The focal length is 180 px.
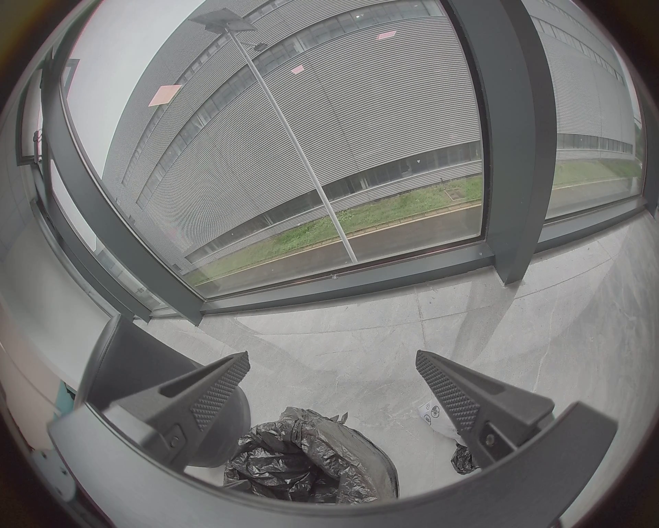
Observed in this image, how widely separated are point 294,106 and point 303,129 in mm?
56

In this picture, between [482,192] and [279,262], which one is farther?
[279,262]

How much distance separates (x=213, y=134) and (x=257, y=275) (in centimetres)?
52.9

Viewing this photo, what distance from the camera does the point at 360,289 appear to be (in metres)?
0.553

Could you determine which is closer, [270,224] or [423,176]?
[423,176]

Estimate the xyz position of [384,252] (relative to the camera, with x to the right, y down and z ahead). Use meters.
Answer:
(0.173, -0.040, 0.538)

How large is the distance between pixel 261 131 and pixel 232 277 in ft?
2.053

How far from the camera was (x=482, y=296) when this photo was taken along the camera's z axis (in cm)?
37.8

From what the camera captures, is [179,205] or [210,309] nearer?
[179,205]

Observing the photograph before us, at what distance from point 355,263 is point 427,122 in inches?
17.36

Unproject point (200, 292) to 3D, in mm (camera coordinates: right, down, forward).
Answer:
(-758, 157, 906)

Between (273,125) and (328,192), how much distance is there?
0.209 metres

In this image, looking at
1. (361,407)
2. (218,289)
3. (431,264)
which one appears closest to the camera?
(361,407)

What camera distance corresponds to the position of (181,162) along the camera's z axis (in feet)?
1.303

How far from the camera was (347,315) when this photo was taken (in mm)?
536

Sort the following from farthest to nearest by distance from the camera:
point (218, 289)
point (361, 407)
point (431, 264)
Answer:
point (218, 289) → point (431, 264) → point (361, 407)

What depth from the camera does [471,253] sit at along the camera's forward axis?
42.9 centimetres

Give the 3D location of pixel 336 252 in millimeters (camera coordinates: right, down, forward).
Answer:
(25, -39, 568)

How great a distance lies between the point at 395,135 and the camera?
0.316 meters

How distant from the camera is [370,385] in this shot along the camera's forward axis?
37.0 centimetres

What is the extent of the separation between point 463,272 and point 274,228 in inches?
22.96

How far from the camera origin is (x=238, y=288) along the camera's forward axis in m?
0.809

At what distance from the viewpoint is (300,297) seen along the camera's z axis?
2.074 feet
